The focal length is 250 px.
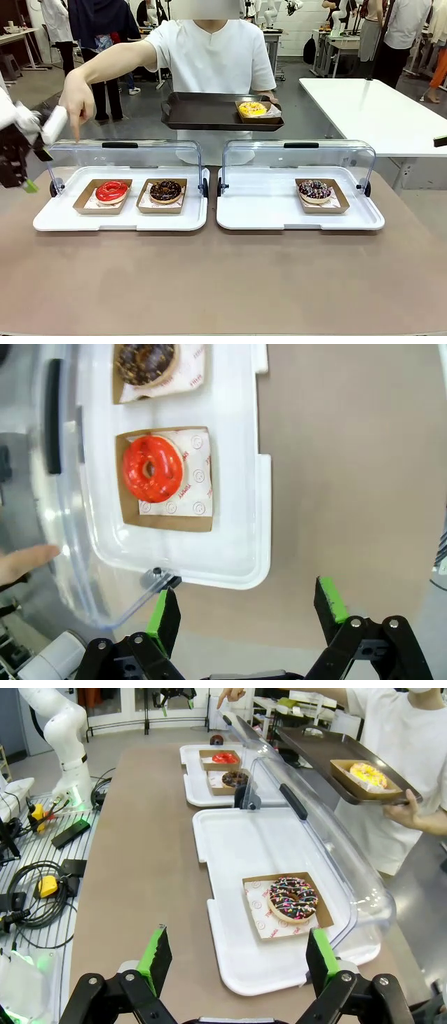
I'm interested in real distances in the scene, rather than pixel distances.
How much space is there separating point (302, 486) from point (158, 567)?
0.740 ft

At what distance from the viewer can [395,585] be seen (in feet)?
0.971

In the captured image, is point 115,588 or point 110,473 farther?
point 115,588

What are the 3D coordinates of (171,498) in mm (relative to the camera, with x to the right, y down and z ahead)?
(-73, -24, 353)

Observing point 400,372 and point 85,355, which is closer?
point 400,372

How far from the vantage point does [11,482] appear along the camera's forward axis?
186.0 centimetres

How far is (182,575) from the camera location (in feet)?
1.173

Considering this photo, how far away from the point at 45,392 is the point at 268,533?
275mm

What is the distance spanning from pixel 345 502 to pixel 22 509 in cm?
261.1

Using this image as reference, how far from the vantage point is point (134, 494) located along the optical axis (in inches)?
12.99

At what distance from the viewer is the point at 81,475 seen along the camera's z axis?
37.7 cm

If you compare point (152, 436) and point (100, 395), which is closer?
point (152, 436)

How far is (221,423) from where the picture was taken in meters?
0.304

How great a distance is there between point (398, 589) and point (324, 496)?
184 mm

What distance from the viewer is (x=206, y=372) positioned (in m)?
0.288

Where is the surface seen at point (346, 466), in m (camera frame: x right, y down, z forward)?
(0.151, -0.059, 0.280)

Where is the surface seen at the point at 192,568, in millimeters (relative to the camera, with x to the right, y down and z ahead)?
(-45, 79, 365)

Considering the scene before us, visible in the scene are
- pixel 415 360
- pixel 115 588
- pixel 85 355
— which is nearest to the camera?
pixel 415 360

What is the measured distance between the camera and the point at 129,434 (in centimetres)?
32.2

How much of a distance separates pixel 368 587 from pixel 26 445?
2409 mm

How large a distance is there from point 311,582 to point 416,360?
342 millimetres

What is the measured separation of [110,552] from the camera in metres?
0.411

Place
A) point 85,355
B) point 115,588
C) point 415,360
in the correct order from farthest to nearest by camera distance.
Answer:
point 115,588 → point 85,355 → point 415,360
